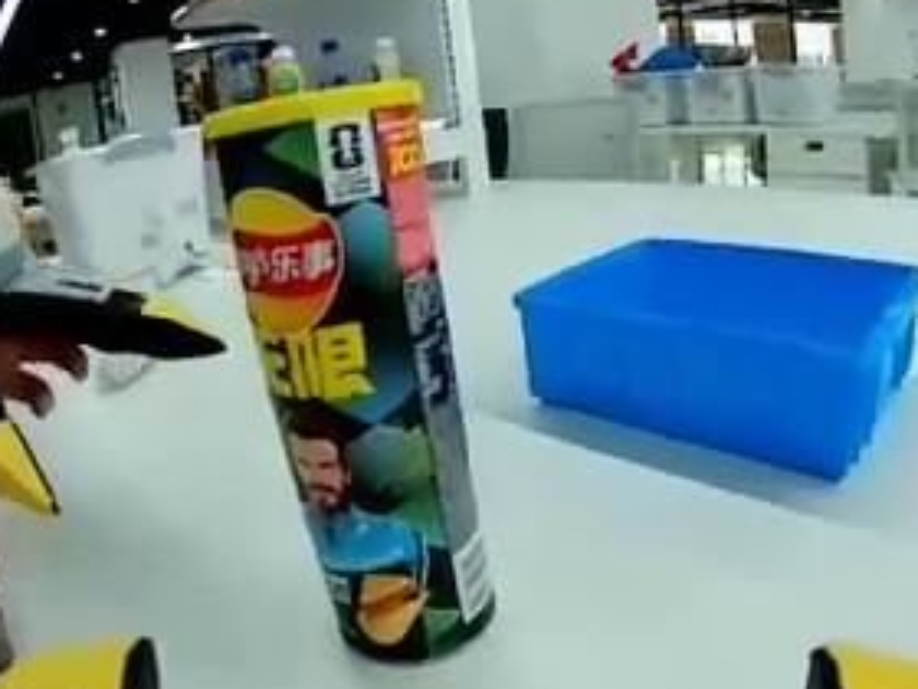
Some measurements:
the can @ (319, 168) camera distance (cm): 18.4
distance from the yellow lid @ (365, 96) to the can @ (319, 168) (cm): 2.4
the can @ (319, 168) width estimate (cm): 6.0
